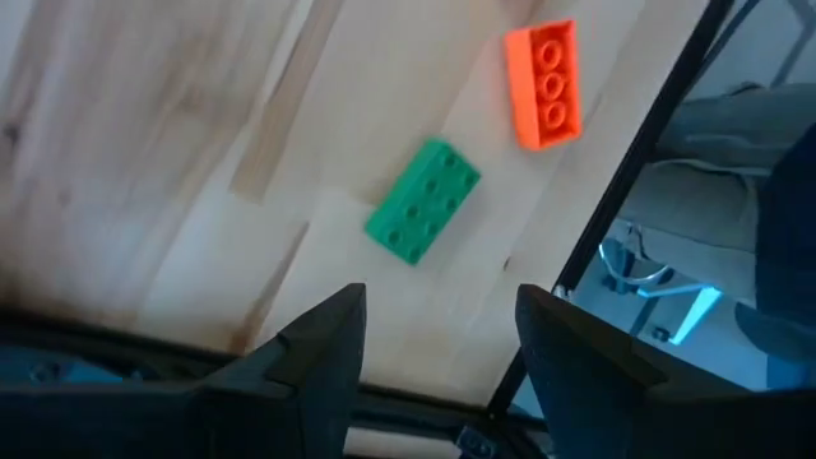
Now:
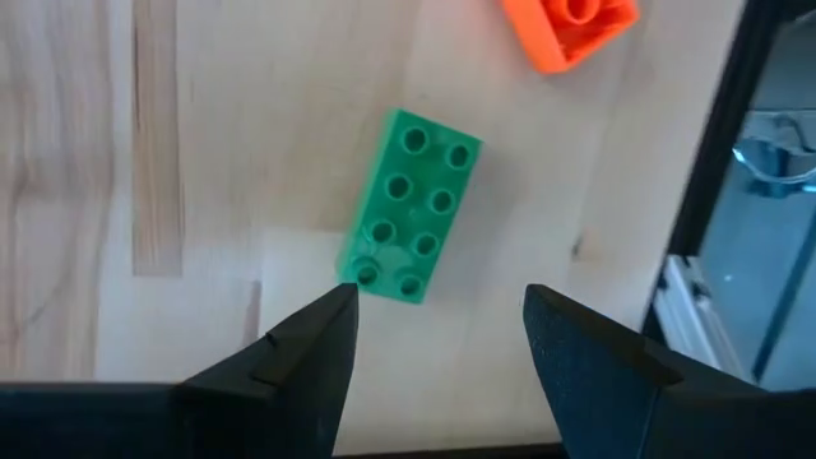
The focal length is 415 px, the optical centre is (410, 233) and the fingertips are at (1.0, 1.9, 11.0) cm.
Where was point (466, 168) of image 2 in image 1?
[468, 188]
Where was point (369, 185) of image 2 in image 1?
[411, 180]
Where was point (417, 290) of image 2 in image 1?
[417, 256]
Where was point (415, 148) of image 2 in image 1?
[448, 166]
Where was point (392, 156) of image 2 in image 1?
[433, 166]
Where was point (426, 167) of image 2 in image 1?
[449, 180]
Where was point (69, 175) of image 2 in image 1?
[218, 106]
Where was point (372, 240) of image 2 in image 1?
[405, 214]
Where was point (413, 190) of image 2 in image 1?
[438, 191]
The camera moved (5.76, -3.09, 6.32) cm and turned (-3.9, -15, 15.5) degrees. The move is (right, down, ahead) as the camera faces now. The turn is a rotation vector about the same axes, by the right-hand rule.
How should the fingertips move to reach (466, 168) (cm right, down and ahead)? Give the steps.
Match in image 1: (468, 188)
Lens distortion: small
Without the rotation = (468, 188) rotated by (3.9, 15, -15.5) degrees = (566, 125)
Shift in x = 566 - 466 = 100 px
Pixels from centre = 566 - 410 = 156 px
Depth = (focal length · move right - pixels from centre · move ahead) / shift = (415 · 5.76 - 156 · 6.32) / 100 = (2390.4 - 985.92) / 100 = 1404.48 / 100 = 14.0 cm
Right of the camera = (x - centre x) · depth / focal length = (466 - 410) · 14.0 / 415 = 1.9 cm
Down from the camera = (y - centre y) · depth / focal length = (168 - 233) · 14.0 / 415 = -2.2 cm
From the fingertips = (right, down, depth) - fingertips = (1.9, -2.2, 14.0) - (1.0, 1.9, 11.0) = (0.9, -4.1, 3.0) cm
If I closed now, would that point be between the fingertips? no
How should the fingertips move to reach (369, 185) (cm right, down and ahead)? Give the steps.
Match in image 1: (411, 180)
Lens distortion: small
Without the rotation = (411, 180) rotated by (3.9, 15, -15.5) degrees = (502, 136)
Shift in x = 502 - 369 = 133 px
Pixels from centre = 502 - 410 = 92 px
Depth = (focal length · move right - pixels from centre · move ahead) / shift = (415 · 5.76 - 92 · 6.32) / 133 = (2390.4 - 581.44) / 133 = 1808.96 / 133 = 13.6 cm
Right of the camera = (x - centre x) · depth / focal length = (369 - 410) · 13.6 / 415 = -1.3 cm
Down from the camera = (y - centre y) · depth / focal length = (185 - 233) · 13.6 / 415 = -1.6 cm
From the fingertips = (right, down, depth) - fingertips = (-1.3, -1.6, 13.6) - (1.0, 1.9, 11.0) = (-2.3, -3.5, 2.6) cm
If I closed now, would that point be between the fingertips? no
